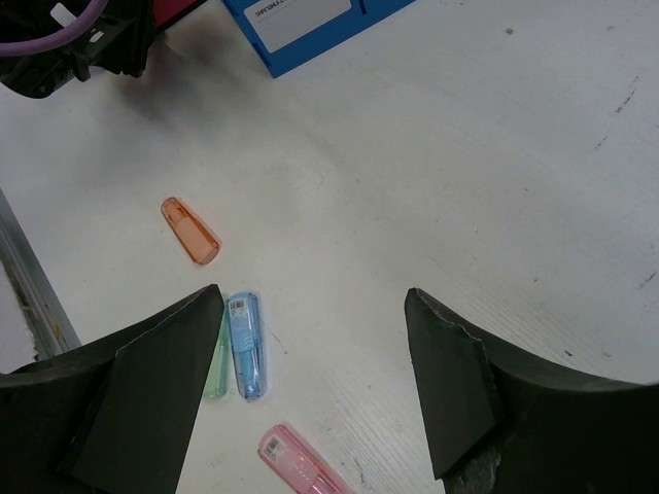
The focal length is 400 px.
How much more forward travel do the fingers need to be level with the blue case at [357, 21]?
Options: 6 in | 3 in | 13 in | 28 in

13 in

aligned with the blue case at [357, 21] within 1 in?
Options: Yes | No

No

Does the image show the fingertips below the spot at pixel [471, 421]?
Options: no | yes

no

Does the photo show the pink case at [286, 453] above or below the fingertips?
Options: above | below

below

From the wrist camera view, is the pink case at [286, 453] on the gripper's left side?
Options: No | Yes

Yes

